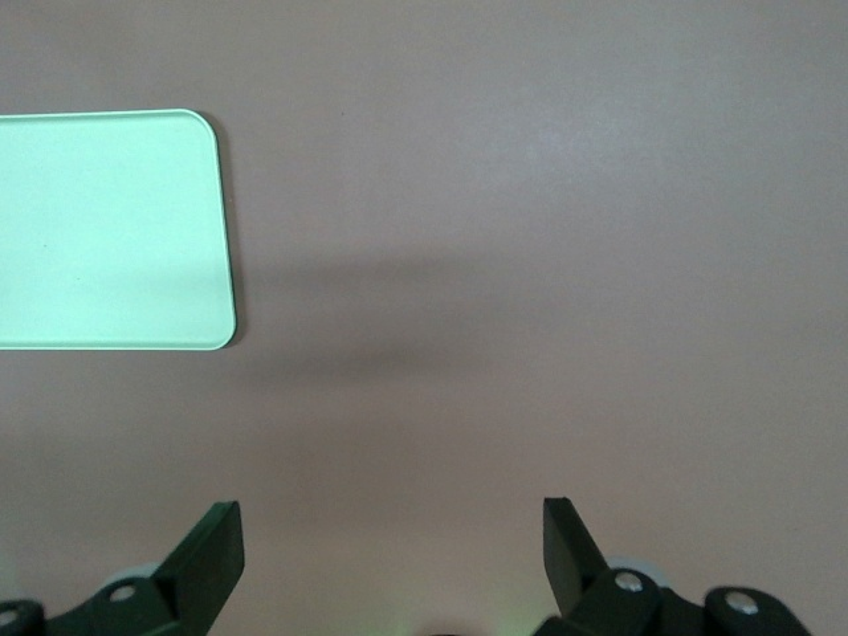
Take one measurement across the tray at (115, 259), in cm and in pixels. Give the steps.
Physical size ≈ 26.8 cm
Edges: (117, 113), (117, 347)
Size in pixels = 347 - 113 = 234 px
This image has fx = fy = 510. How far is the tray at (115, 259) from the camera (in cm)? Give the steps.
Distance from the camera = focal length · physical size / size in pixels = 510 · 26.8 / 234 = 58.4 cm
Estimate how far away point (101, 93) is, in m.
0.549
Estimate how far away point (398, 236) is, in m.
0.556
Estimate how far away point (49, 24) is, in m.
0.537
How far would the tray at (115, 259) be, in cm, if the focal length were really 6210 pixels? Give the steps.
Distance from the camera = focal length · physical size / size in pixels = 6210 · 26.8 / 234 = 711.2 cm
